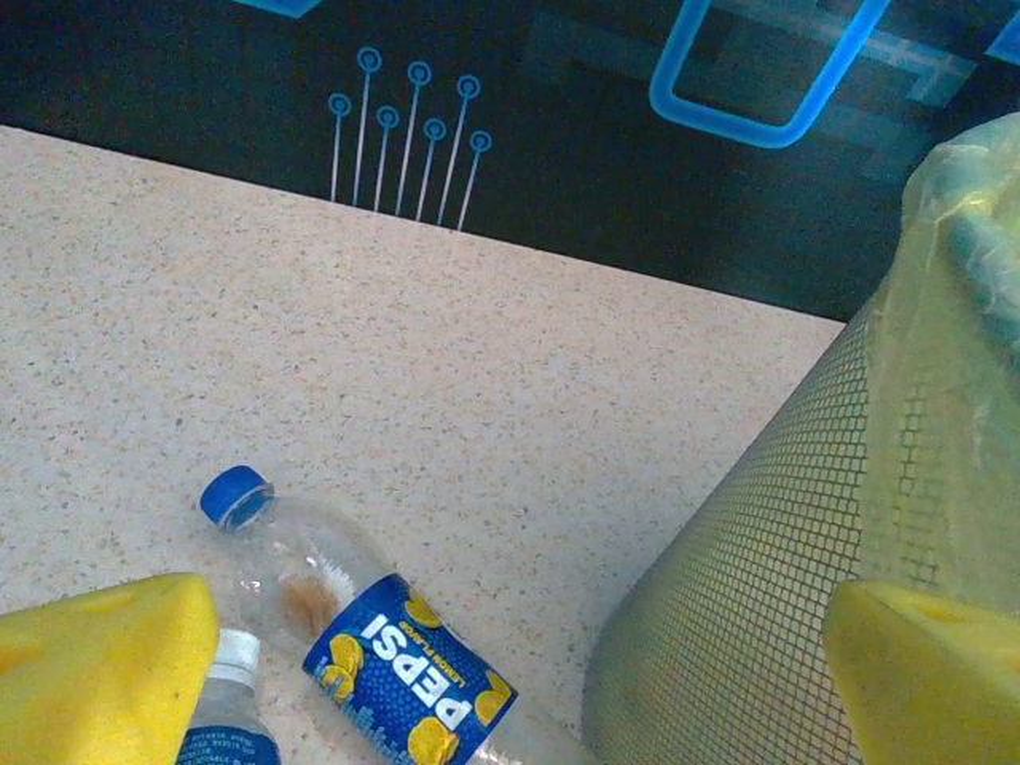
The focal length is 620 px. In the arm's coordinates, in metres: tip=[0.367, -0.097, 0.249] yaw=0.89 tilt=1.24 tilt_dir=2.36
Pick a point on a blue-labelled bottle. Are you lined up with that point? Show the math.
Blue-labelled bottle: pixel (225, 732)
Going straight down, the gripper lands: below the image
Offset right in the image ≈ -0.056 m
Offset up in the image ≈ 0.018 m
Image right, in the arm's axes = (cos(yaw), sin(yaw)) = (cos(0.89), sin(0.89)) = (0.629, 0.777)
Image up, in the arm's axes = (-sin(yaw), cos(yaw)) = (-0.777, 0.629)
Move = offset right × image right + offset up × image up = -0.056 × (0.629, 0.777) + 0.018 × (-0.777, 0.629) = (-0.049, -0.032) m
Goal = tip + move = (0.367, -0.097) + (-0.049, -0.032) = (0.318, -0.129) m
Distance to move = √((-0.049)² + (-0.032)²) = 0.059 m
Lined up (within 0.02 m)? 0.059 ≥ 0.02, so no
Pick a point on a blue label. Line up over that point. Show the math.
Blue label: pixel (411, 686)
Going straight down, the gripper lands: below the image
Offset right in the image ≈ 0.009 m
Offset up in the image ≈ 0.041 m
Image right, in the arm's axes = (cos(yaw), sin(yaw)) = (cos(0.89), sin(0.89)) = (0.629, 0.777)
Image up, in the arm's axes = (-sin(yaw), cos(yaw)) = (-0.777, 0.629)
Move = offset right × image right + offset up × image up = 0.009 × (0.629, 0.777) + 0.041 × (-0.777, 0.629) = (-0.026, 0.033) m
Goal = tip + move = (0.367, -0.097) + (-0.026, 0.033) = (0.341, -0.064) m
Distance to move = √((-0.026)² + 0.033²) = 0.042 m
Lined up already (within 0.02 m)? 0.042 ≥ 0.02, so no
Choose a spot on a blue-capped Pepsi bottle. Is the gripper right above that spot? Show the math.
Blue-capped Pepsi bottle: pixel (324, 598)
Going straight down, the gripper lands: below the image
Offset right in the image ≈ -0.033 m
Offset up in the image ≈ 0.075 m
Image right, in the arm's axes = (cos(yaw), sin(yaw)) = (cos(0.89), sin(0.89)) = (0.629, 0.777)
Image up, in the arm's axes = (-sin(yaw), cos(yaw)) = (-0.777, 0.629)
Move = offset right × image right + offset up × image up = -0.033 × (0.629, 0.777) + 0.075 × (-0.777, 0.629) = (-0.079, 0.022) m
Goal = tip + move = (0.367, -0.097) + (-0.079, 0.022) = (0.288, -0.075) m
Distance to move = √((-0.079)² + 0.022²) = 0.082 m
Lined up (within 0.02 m)? 0.082 ≥ 0.02, so no
